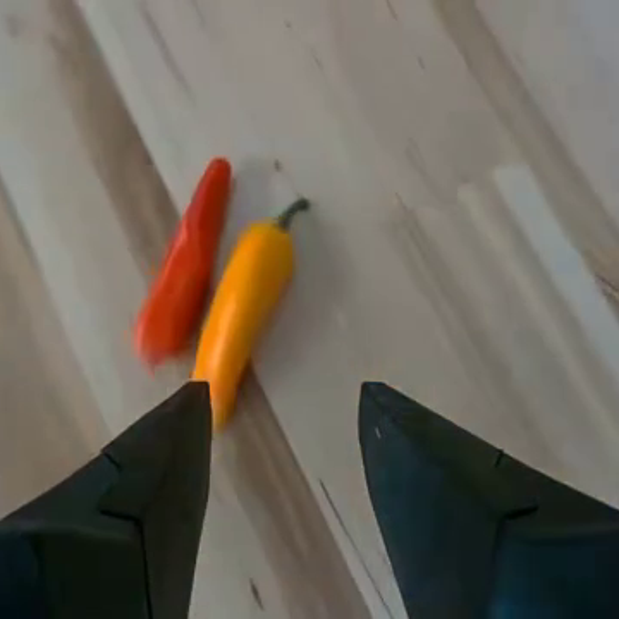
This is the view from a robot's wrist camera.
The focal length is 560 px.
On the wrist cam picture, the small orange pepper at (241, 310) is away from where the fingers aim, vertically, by 0.7 centimetres up.
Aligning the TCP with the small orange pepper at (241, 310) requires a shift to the left.
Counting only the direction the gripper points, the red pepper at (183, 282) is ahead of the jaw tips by 4.9 centimetres.
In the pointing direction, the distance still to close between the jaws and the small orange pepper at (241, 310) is 3.9 centimetres.
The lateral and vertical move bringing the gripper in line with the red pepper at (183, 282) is 2.6 centimetres to the left and 1.2 centimetres up.
